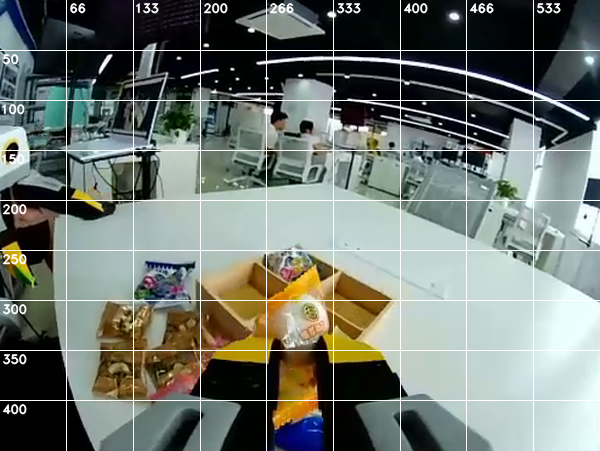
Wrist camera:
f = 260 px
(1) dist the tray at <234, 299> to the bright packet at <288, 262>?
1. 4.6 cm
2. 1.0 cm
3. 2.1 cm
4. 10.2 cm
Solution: 4
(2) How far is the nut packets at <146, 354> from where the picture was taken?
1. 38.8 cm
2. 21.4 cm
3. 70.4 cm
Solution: 2
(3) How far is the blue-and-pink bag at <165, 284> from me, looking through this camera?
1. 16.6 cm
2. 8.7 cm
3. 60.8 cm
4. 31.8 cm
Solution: 4
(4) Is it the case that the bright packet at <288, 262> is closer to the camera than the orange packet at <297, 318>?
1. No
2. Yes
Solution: 1
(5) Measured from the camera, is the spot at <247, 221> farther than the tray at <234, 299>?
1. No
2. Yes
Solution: 2
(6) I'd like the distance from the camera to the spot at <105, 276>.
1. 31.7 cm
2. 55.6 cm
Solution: 1
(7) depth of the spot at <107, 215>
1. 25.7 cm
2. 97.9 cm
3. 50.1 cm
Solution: 3
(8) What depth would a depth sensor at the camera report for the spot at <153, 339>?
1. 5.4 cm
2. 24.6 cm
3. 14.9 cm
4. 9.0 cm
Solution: 2
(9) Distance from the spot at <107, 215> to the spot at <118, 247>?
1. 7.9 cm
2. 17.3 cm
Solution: 2
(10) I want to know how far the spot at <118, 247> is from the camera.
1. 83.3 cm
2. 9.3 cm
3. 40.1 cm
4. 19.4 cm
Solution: 3
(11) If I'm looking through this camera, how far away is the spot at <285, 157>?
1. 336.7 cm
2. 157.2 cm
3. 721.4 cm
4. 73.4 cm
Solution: 1
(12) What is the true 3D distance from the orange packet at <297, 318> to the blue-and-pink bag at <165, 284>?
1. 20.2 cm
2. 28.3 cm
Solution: 2
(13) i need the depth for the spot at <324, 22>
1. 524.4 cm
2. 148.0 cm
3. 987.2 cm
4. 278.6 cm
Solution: 4
